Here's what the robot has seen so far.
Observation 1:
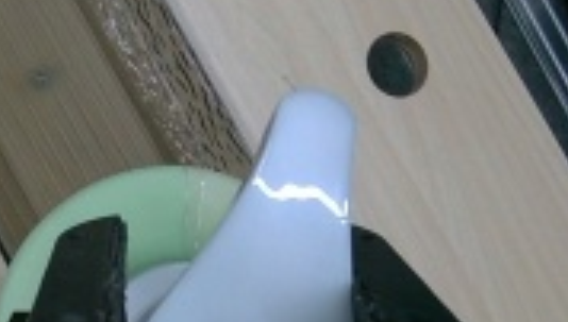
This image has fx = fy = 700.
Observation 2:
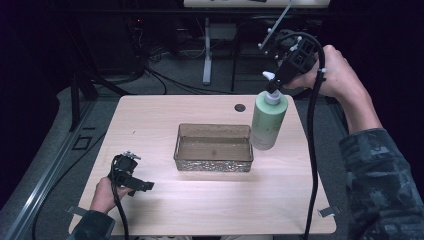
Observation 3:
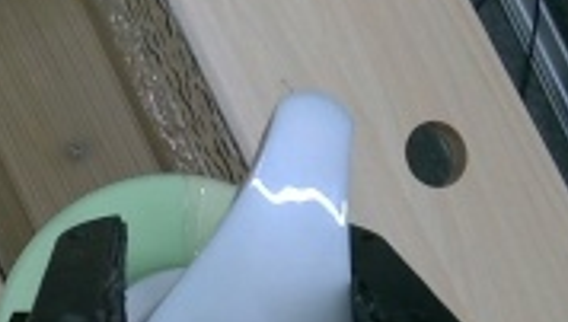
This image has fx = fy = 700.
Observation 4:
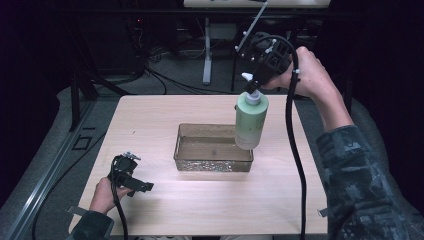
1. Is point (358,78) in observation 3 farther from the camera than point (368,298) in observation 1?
Yes.
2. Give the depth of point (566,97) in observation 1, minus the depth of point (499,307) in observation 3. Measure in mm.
855
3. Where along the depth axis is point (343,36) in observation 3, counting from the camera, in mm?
530
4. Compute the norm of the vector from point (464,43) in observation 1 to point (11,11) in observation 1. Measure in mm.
336
